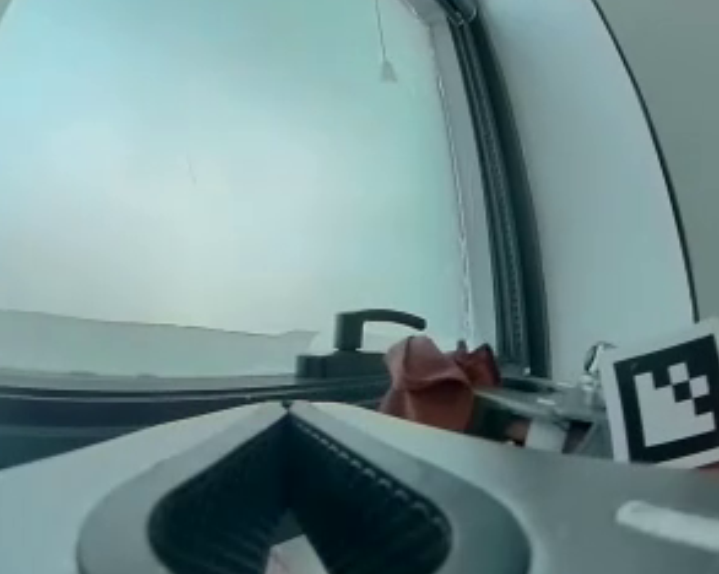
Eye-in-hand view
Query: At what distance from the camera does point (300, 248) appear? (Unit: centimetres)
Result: 36.1 centimetres.
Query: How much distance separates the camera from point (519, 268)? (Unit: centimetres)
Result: 65.6 centimetres.
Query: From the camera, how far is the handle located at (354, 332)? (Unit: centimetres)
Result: 36.1 centimetres.
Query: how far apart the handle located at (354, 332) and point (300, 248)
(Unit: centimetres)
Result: 9.6 centimetres.
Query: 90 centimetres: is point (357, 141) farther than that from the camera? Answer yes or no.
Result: No.
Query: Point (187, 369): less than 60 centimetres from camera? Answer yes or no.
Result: Yes.
